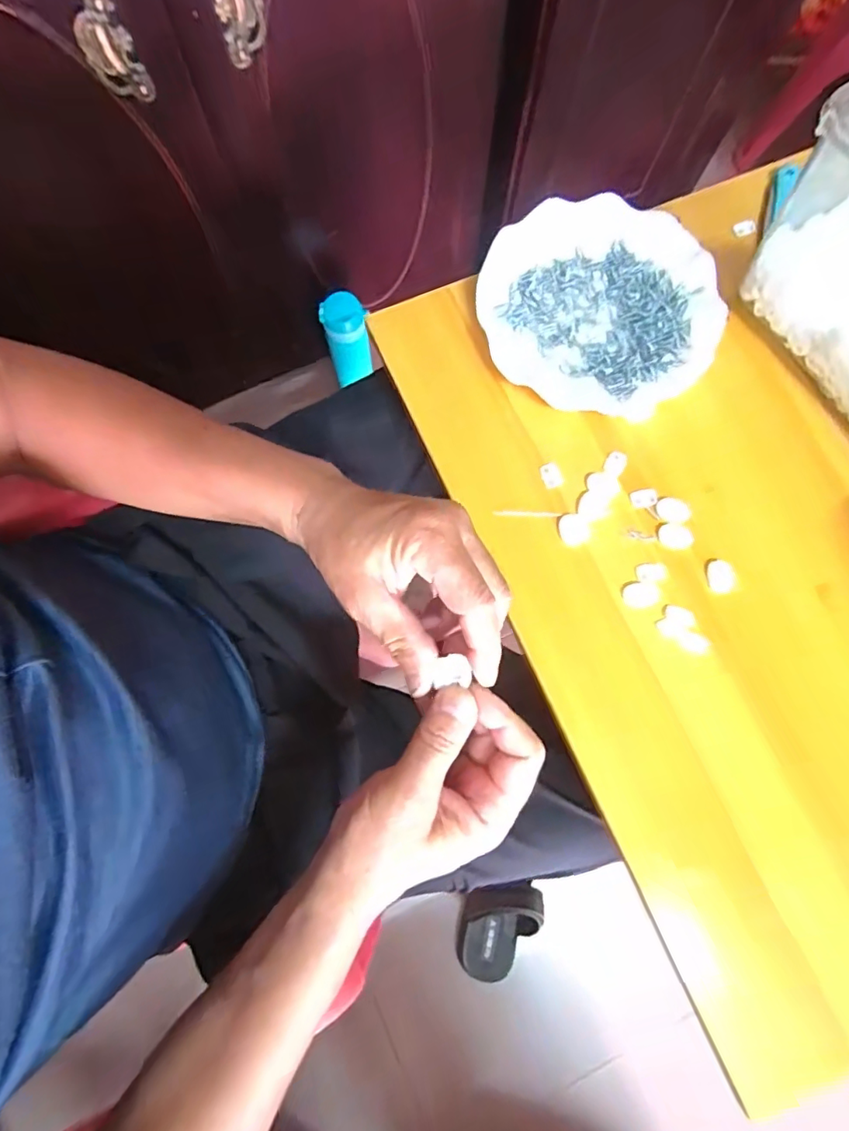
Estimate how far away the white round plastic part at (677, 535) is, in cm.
38.7
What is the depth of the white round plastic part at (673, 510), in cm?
39.0
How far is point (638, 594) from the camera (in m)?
0.38
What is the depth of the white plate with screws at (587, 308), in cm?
41.1
